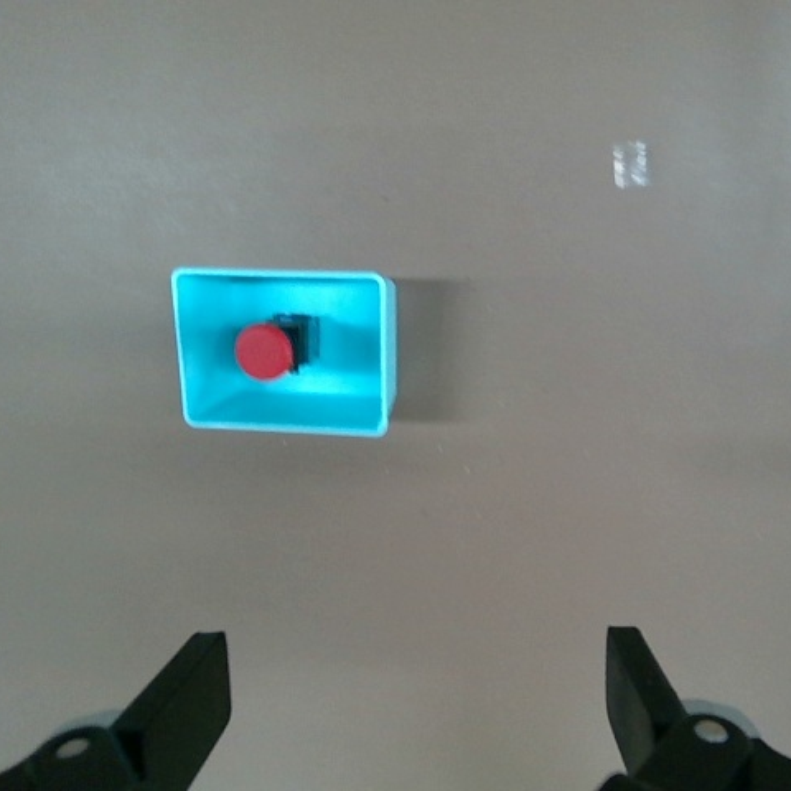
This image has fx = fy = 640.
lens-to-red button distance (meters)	0.42
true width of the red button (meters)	0.04
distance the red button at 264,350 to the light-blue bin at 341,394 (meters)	0.09
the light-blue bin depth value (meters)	0.50
